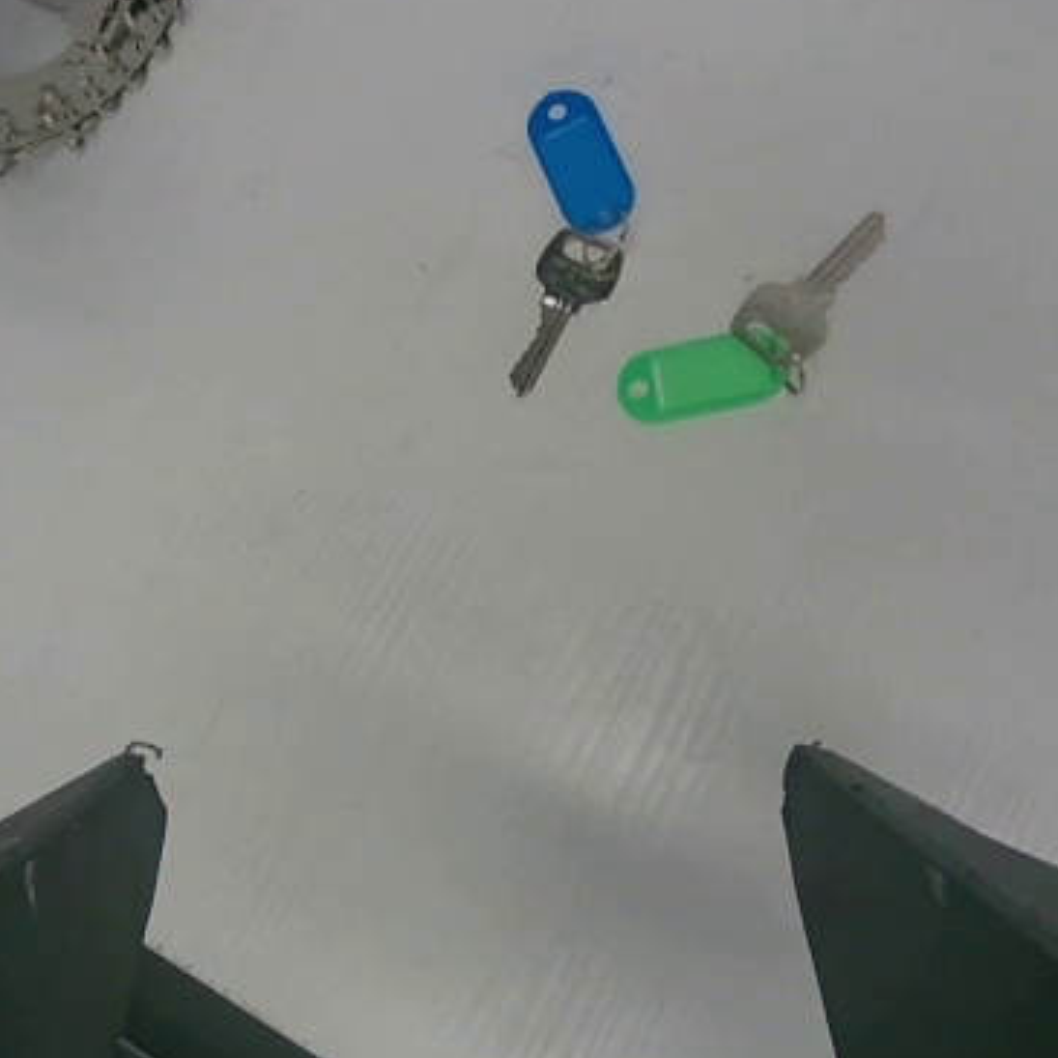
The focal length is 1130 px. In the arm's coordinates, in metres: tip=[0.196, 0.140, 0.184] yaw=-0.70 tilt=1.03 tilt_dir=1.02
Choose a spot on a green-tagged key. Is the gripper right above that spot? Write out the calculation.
Green-tagged key: pixel (714, 375)
Going straight down, the gripper lands at: (624, 787)
Gap right in the image ≈ 0.028 m
Gap up in the image ≈ 0.116 m
Image right, in the arm's axes = (cos(yaw), sin(yaw)) = (cos(-0.70), sin(-0.70)) = (0.765, -0.644)
Image up, in the arm's axes = (-sin(yaw), cos(yaw)) = (0.644, 0.765)
Move = gap right × image right + gap up × image up = 0.028 × (0.765, -0.644) + 0.116 × (0.644, 0.765) = (0.096, 0.071) m
New position = tip + move = (0.196, 0.140) + (0.096, 0.071) = (0.292, 0.211) m
Length of the move = √(0.096² + 0.071²) = 0.119 m
Lined up (within 0.02 m)? 0.119 ≥ 0.02, so no
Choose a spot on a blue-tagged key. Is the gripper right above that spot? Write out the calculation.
Blue-tagged key: pixel (584, 166)
Going straight down, the gripper lands at: (624, 787)
Gap right in the image ≈ -0.008 m
Gap up in the image ≈ 0.184 m
Image right, in the arm's axes = (cos(yaw), sin(yaw)) = (cos(-0.70), sin(-0.70)) = (0.765, -0.644)
Image up, in the arm's axes = (-sin(yaw), cos(yaw)) = (0.644, 0.765)
Move = gap right × image right + gap up × image up = -0.008 × (0.765, -0.644) + 0.184 × (0.644, 0.765) = (0.112, 0.146) m
New position = tip + move = (0.196, 0.140) + (0.112, 0.146) = (0.308, 0.286) m
Length of the move = √(0.112² + 0.146²) = 0.184 m
Lined up (within 0.02 m)? 0.184 ≥ 0.02, so no
